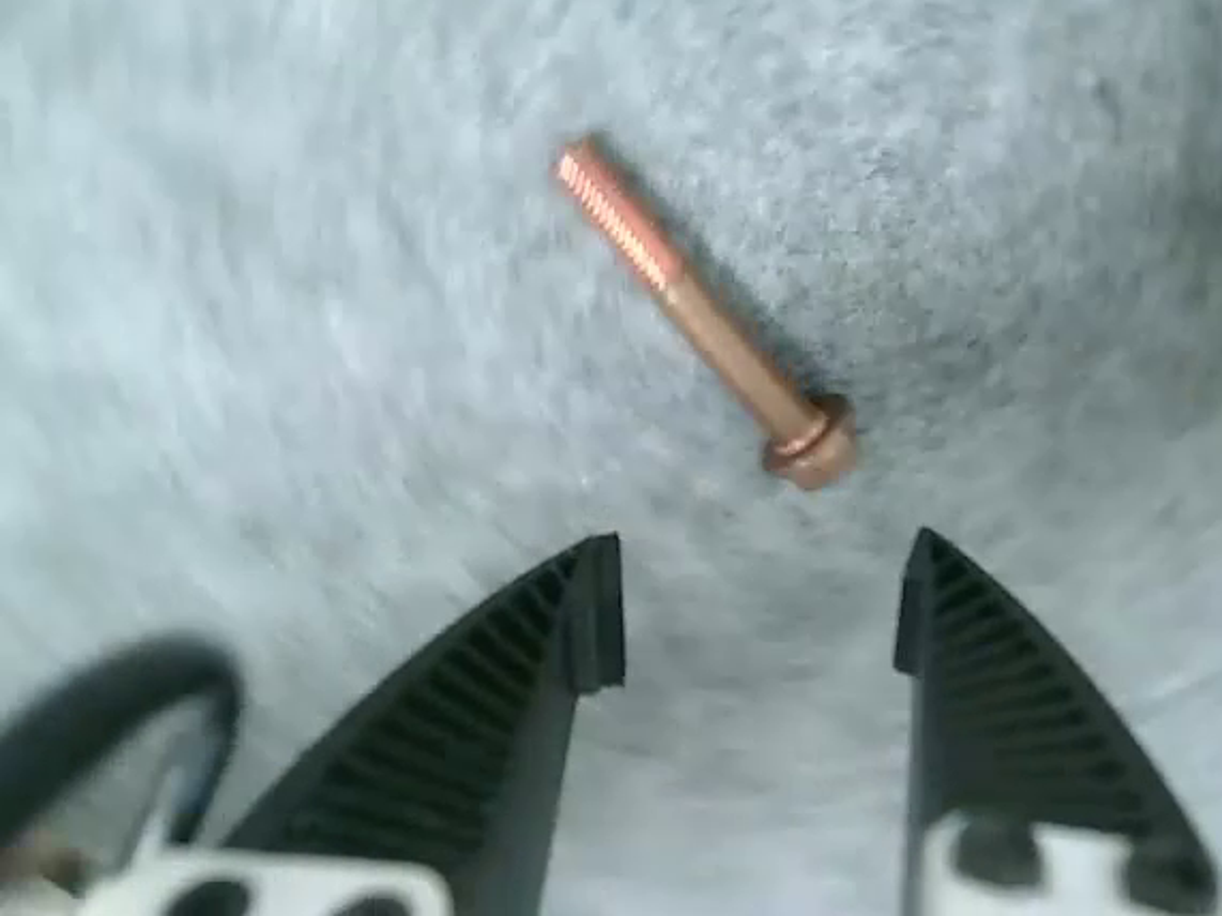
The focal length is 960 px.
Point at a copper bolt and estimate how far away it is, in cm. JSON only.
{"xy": [810, 450], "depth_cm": 18.0}
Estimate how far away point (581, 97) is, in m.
0.161
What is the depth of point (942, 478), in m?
0.193
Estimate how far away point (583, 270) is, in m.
0.173
